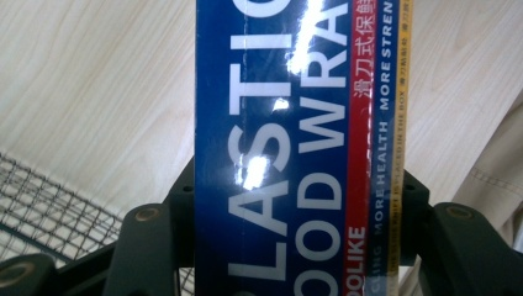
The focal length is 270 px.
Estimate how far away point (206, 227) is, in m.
0.072
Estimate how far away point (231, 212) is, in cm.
7.1
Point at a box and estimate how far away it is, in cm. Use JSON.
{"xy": [302, 61], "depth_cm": 6.6}
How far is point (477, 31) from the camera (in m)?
0.234
